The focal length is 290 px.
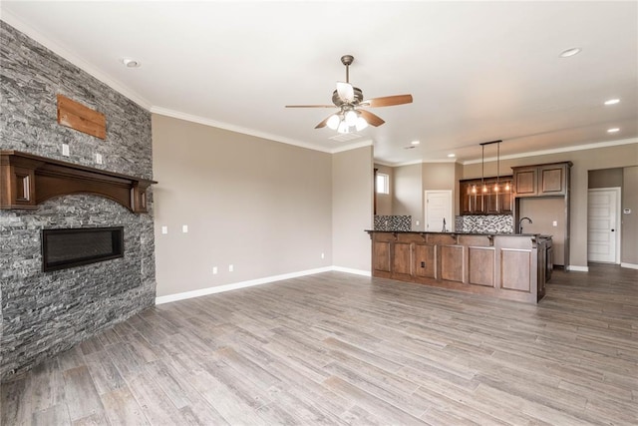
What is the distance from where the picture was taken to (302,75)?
3404mm

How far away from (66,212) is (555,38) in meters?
5.04

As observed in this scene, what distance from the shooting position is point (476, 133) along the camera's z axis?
5777 millimetres

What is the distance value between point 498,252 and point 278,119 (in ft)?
13.9

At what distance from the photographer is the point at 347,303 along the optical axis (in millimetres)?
4406

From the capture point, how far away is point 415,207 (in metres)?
8.67

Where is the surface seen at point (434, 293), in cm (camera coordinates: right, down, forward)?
(196, 138, 497)

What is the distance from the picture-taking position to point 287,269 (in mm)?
6148

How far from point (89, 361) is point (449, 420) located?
3.10 m

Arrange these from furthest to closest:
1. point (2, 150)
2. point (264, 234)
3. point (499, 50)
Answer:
point (264, 234)
point (499, 50)
point (2, 150)

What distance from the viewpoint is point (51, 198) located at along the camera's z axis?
9.14ft

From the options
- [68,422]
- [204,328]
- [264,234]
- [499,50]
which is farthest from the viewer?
[264,234]

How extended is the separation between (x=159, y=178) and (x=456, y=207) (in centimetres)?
752

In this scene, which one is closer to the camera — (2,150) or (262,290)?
(2,150)

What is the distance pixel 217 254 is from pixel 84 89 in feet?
9.62

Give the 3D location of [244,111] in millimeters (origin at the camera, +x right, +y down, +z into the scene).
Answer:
(-1161, -1589, 4559)

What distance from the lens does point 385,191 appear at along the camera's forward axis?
898 centimetres

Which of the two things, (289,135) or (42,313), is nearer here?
(42,313)

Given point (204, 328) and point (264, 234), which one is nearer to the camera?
point (204, 328)

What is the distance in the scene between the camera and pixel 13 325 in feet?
8.11

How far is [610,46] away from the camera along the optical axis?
2812 millimetres

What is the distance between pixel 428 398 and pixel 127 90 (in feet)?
15.5

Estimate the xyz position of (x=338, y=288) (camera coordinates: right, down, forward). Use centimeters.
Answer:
(35, 137, 529)
